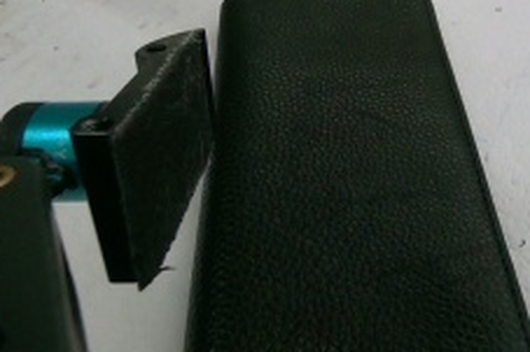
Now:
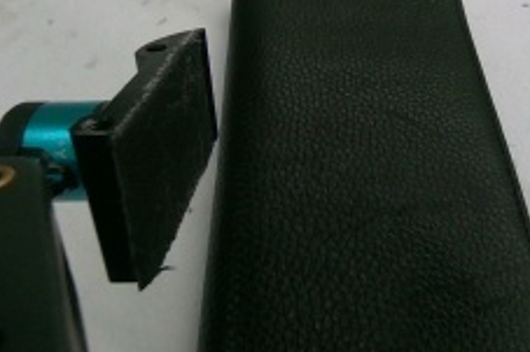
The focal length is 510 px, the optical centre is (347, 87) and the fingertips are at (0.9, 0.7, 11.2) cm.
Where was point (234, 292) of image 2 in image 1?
[217, 278]
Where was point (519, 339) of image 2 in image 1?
[480, 312]
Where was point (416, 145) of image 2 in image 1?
[386, 141]
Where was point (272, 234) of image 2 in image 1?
[252, 225]
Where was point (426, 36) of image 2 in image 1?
[398, 42]
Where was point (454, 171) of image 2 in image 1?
[421, 163]
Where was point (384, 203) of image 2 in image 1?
[355, 195]
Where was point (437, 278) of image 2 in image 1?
[404, 260]
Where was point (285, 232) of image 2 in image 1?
[264, 223]
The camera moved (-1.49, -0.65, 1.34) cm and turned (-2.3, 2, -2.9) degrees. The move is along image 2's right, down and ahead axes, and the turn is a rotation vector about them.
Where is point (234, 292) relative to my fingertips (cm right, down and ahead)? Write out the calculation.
Match in image 1: (217, 278)
Lens distortion: small
Corrected for the turn = (217, 278) rotated by (2.3, -2, 2.9) degrees = (191, 250)
Parallax in x = 191 - 234 = -43 px
Pixels from centre = 191 - 347 = -156 px
Depth = (focal length * move right - pixels from centre * move ahead) / parallax = (510 * (-1.49) - (-156) * 1.34) / (-43) = (-759.9 - (-209.04)) / (-43) = -550.86 / (-43) = 12.8 cm
Right of the camera = (x - centre x) * depth / focal length = (234 - 347) * 12.8 / 510 = -2.8 cm
Down from the camera = (y - centre y) * depth / focal length = (292 - 87) * 12.8 / 510 = 5.1 cm
From the fingertips = (right, down, depth) - fingertips = (-2.8, 5.1, 12.8) - (0.9, 0.7, 11.2) = (-3.7, 4.4, 1.6) cm
Would closing now pinch that exact spot? no
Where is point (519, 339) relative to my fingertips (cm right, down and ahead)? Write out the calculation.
Match in image 1: (480, 312)
Lens distortion: small
Corrected for the turn = (480, 312) rotated by (2.3, -2, 2.9) degrees = (448, 292)
Parallax in x = 448 - 519 = -71 px
Pixels from centre = 448 - 347 = 101 px
Depth = (focal length * move right - pixels from centre * move ahead) / parallax = (510 * (-1.49) - 101 * 1.34) / (-71) = (-759.9 - 135.34) / (-71) = -895.24 / (-71) = 12.6 cm
Right of the camera = (x - centre x) * depth / focal length = (519 - 347) * 12.6 / 510 = 4.2 cm
Down from the camera = (y - centre y) * depth / focal length = (339 - 87) * 12.6 / 510 = 6.2 cm
From the fingertips = (right, down, depth) - fingertips = (4.2, 6.2, 12.6) - (0.9, 0.7, 11.2) = (3.3, 5.5, 1.4) cm
Would closing now pinch that exact spot? no
